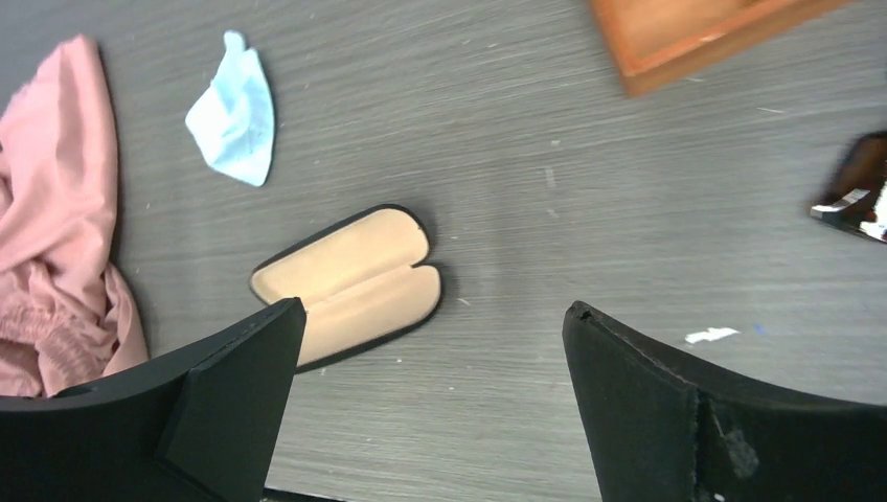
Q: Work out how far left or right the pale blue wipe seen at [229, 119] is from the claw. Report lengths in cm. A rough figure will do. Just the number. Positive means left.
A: +19
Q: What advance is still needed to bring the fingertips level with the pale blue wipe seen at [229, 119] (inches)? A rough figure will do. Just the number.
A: 11
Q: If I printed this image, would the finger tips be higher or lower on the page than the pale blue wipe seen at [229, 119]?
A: lower
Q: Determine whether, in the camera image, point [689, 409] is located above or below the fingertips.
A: below
